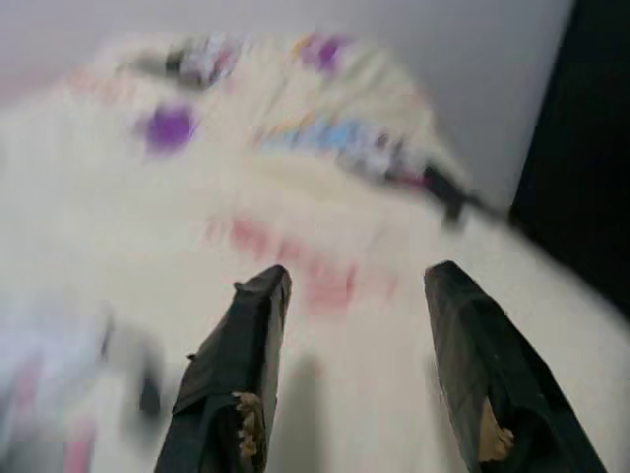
<question>Is the spot at pixel column 236, row 413 less than 8.5 centimetres out from the lens?</question>
<answer>Yes</answer>
<question>How far would I have to move to get from the spot at pixel column 259, row 66 to the spot at pixel column 272, row 82 in a straight line?</question>
<answer>6.7 centimetres</answer>
<question>Estimate the distance between the camera and the spot at pixel column 259, row 66.</question>
<answer>66.6 centimetres</answer>
<question>Give me the range from the camera to the spot at pixel column 142, row 132.</question>
<answer>47.0 centimetres</answer>
<question>How far is the spot at pixel column 261, row 445 from me, looking through this camera?</question>
<answer>6.9 centimetres</answer>
<question>Where along the depth axis is the spot at pixel column 357, row 275, counting from the camera?</question>
<answer>26.9 centimetres</answer>
